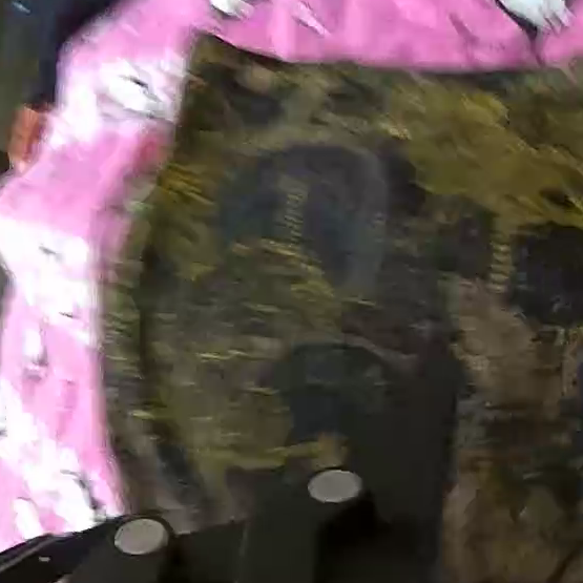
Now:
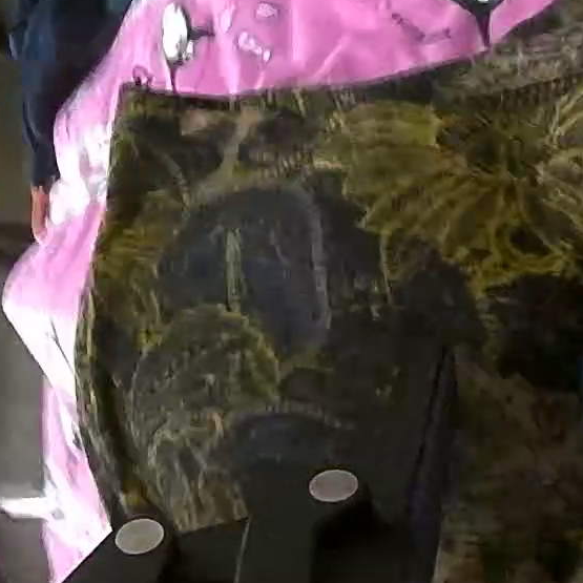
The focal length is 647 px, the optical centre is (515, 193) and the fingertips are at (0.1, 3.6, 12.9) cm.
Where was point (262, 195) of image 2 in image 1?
[325, 149]
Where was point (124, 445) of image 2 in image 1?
[151, 364]
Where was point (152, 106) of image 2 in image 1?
[224, 49]
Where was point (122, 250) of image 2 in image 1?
[177, 183]
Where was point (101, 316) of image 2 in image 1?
[148, 241]
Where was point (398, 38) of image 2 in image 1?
[453, 38]
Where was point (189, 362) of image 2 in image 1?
[237, 291]
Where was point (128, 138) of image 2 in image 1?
[198, 79]
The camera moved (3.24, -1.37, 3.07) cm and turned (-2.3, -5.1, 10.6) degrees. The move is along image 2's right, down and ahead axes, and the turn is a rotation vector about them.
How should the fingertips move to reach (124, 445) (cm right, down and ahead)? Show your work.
Same point in image 1: (151, 364)
Lens distortion: too large to triangulate
Estimated depth ≈ 17.0 cm
Right of the camera ≈ -12.7 cm
Down from the camera ≈ 8.2 cm
From the fingertips = (right, down, depth) − fingertips = (-12.7, 8.2, 17.0) − (0.1, 3.6, 12.9) = (-12.8, 4.6, 4.1) cm
Is that point where the fingertips would close? no
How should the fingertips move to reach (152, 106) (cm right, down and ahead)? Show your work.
Same point in image 1: (224, 49)
Lens distortion: too large to triangulate
Estimated depth ≈ 21.2 cm
Right of the camera ≈ -13.5 cm
Down from the camera ≈ -3.2 cm
From the fingertips = (right, down, depth) − fingertips = (-13.5, -3.2, 21.2) − (0.1, 3.6, 12.9) = (-13.6, -6.8, 8.3) cm
Is that point where the fingertips would close? no
